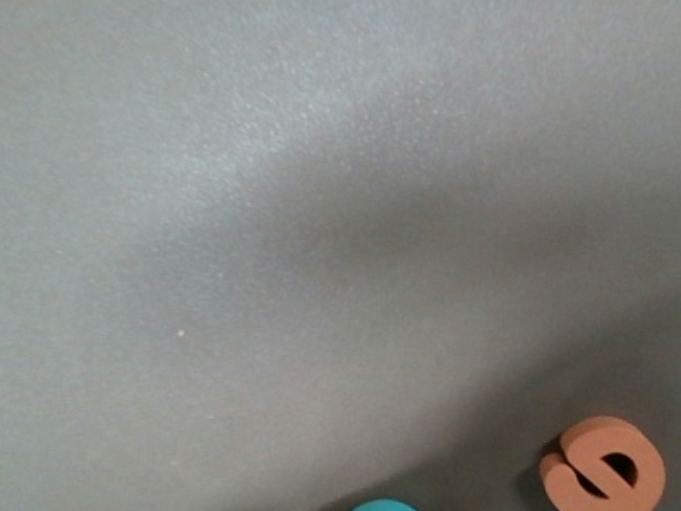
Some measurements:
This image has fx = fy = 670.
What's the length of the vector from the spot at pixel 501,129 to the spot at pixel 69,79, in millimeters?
About 92 millimeters
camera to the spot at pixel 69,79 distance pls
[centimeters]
About 15.0 centimeters
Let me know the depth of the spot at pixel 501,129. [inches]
About 5.5 inches
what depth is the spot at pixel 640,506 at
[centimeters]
About 13.8 centimeters
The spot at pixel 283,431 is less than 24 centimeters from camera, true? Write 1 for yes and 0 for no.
1
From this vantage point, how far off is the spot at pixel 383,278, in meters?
About 0.147 meters
